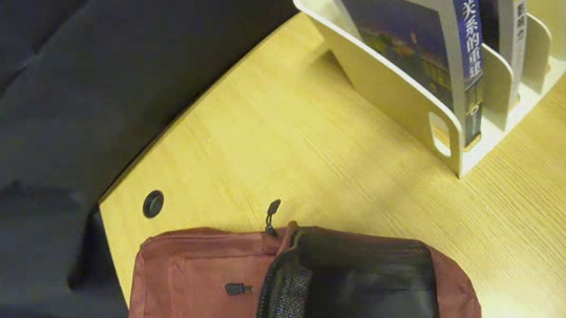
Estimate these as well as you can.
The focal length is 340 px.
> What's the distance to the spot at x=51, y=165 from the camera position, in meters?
Roughly 0.514 meters.
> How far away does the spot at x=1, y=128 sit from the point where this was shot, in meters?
Around 0.404 meters.
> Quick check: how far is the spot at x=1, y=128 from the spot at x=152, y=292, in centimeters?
I'd say 39.2 centimeters.
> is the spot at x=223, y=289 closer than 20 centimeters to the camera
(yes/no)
No
